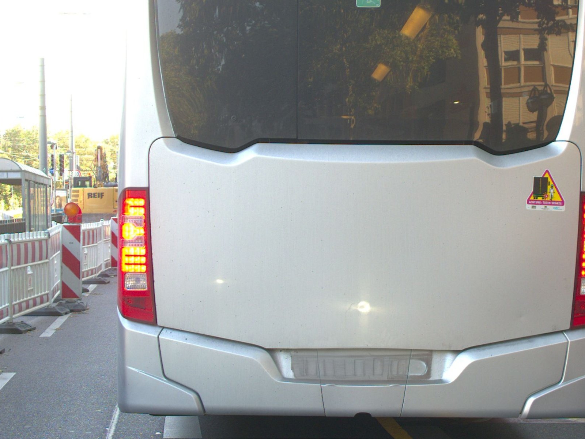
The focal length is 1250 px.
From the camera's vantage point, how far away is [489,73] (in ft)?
20.5

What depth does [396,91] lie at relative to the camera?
6.20 meters

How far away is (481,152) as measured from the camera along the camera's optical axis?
625 centimetres

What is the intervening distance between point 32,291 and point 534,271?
32.3 feet

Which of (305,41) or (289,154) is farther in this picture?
(289,154)

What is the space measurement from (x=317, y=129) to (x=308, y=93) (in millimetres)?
184

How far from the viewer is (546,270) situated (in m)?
6.21

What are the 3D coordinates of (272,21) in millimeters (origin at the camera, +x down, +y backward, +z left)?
(-973, -6189, 98)

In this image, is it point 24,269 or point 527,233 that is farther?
point 24,269

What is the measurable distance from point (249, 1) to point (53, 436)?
11.1ft

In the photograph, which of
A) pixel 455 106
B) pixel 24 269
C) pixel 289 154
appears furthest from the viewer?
pixel 24 269

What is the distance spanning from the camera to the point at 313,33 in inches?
245

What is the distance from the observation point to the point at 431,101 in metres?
6.24

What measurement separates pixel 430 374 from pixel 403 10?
70.8 inches

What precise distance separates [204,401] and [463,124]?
73.9 inches

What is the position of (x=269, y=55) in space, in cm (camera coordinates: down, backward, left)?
(-81, -623, 12)

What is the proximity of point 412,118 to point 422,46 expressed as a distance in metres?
0.36

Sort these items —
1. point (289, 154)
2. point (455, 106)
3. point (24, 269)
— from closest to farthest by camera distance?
point (455, 106) < point (289, 154) < point (24, 269)

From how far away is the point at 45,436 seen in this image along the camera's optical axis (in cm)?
809

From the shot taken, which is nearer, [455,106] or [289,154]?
[455,106]

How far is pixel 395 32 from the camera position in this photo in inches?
244

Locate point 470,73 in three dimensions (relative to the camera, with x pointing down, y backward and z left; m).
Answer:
(-0.72, -6.20, -0.88)

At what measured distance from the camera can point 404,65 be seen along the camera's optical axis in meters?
6.26
